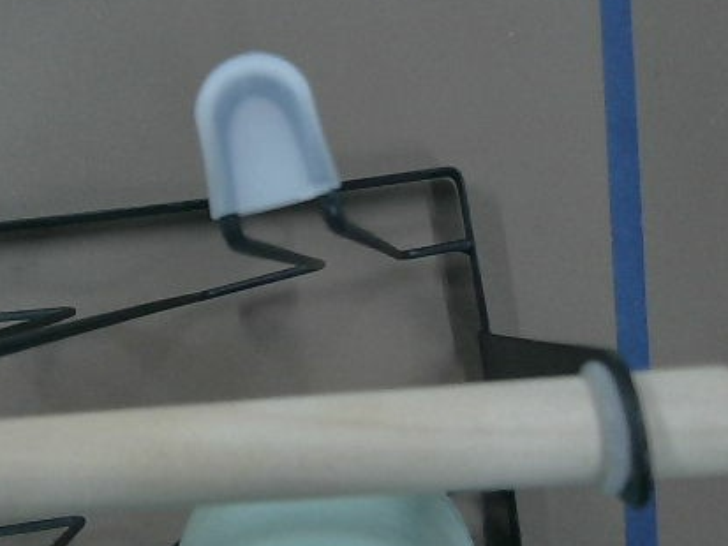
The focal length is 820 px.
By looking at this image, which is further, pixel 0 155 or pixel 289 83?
pixel 0 155

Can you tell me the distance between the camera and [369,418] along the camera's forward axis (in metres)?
0.102

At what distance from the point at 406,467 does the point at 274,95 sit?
6.1cm

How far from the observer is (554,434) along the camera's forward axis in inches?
3.94

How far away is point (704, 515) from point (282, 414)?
0.221m

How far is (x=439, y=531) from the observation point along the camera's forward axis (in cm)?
15.6

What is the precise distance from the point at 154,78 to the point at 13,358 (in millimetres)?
114

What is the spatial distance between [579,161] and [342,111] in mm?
83

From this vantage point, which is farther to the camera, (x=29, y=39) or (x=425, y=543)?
(x=29, y=39)

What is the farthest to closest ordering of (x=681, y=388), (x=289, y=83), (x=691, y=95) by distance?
(x=691, y=95)
(x=289, y=83)
(x=681, y=388)

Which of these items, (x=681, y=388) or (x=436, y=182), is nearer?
(x=681, y=388)

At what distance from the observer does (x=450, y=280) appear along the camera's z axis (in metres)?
0.284

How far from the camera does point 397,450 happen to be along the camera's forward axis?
0.100 m

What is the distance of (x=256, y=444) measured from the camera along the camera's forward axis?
101 millimetres

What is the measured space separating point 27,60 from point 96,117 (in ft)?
0.113

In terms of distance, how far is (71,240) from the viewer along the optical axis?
289mm

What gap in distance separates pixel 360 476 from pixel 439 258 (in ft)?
0.617

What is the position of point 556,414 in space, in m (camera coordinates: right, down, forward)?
(0.023, 0.017, 0.101)

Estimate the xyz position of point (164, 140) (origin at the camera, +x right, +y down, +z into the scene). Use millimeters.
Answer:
(-72, -48, 290)

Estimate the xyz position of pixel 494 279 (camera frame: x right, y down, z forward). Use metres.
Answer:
(0.044, 0.002, 0.284)

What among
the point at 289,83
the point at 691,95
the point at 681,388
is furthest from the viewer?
the point at 691,95

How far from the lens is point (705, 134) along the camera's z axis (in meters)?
0.285

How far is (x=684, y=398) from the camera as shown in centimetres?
10.1
